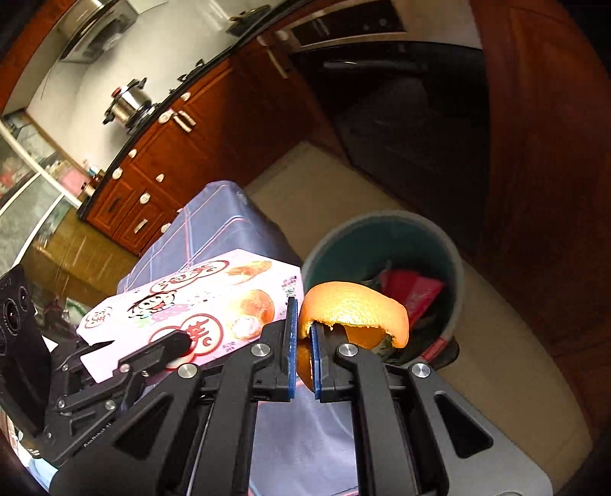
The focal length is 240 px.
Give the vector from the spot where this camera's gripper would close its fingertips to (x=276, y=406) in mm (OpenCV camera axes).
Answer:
(-28, 133, 76)

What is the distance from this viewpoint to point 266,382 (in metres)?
0.065

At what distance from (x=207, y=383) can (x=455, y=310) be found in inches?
9.94

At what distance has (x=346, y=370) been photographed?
70mm

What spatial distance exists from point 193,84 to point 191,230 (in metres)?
0.807

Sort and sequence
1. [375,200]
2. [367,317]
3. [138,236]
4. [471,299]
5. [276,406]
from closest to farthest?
[367,317]
[276,406]
[471,299]
[375,200]
[138,236]

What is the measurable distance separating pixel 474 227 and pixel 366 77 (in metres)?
0.392

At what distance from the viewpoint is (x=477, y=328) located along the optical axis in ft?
1.617

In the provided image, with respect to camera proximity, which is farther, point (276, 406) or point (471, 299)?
point (471, 299)

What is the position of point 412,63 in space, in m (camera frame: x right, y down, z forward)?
(0.157, -0.260, 0.231)

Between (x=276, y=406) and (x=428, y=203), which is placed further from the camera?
(x=428, y=203)

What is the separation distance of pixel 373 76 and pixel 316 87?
28.1 centimetres

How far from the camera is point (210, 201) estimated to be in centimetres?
51.5

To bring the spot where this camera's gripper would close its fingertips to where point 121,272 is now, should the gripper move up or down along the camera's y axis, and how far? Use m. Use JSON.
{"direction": "down", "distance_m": 0.118}

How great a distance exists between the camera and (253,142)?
113.0cm

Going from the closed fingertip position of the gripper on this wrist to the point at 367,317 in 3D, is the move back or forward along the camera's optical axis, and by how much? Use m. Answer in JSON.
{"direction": "back", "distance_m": 0.029}

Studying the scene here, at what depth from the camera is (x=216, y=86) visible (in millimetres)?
856

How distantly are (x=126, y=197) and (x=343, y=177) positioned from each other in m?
1.105

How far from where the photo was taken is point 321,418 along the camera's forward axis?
0.593ft

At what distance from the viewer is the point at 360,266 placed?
41.0cm

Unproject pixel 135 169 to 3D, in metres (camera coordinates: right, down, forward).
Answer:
(-0.835, -0.383, 0.912)

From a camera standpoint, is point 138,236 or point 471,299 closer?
point 471,299

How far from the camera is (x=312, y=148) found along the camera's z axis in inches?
46.90

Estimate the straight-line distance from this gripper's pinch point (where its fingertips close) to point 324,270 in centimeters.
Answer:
24.1

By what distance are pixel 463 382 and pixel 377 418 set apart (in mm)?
668

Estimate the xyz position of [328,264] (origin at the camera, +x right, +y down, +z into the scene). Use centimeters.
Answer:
(4.2, 3.0, 37.3)

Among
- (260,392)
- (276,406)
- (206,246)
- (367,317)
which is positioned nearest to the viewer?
(260,392)
